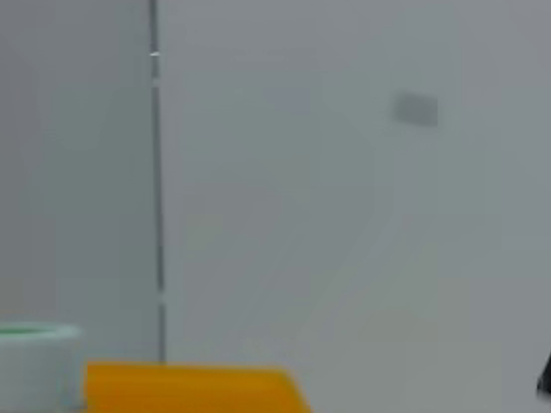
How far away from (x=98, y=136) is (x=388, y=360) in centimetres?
26.7

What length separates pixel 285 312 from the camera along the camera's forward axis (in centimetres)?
91.8

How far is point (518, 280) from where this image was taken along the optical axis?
2.819 feet

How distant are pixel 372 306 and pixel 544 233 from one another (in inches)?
5.14

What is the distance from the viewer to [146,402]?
60.7 centimetres

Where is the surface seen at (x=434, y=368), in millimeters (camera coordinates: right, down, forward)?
(114, 117, 880)

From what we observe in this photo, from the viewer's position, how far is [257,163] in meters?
0.92

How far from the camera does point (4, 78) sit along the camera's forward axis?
2.513 feet

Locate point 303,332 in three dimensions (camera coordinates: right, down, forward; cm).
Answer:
(2.1, 9.5, 91.3)

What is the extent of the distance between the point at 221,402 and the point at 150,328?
0.35m

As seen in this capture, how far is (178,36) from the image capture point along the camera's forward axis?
94.2cm

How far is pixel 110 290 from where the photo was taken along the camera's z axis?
880 mm

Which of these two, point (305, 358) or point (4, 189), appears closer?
point (4, 189)

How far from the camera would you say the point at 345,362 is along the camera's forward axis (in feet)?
2.96

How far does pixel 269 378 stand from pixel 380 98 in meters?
0.35

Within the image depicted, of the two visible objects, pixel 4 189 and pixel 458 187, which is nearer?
pixel 4 189

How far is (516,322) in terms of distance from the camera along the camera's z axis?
2.823 ft

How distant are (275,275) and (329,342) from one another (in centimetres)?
6.5

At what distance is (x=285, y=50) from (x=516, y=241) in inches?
8.59

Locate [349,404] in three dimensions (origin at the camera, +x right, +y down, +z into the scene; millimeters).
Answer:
(55, 148, 902)

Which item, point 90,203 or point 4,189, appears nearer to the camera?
point 4,189
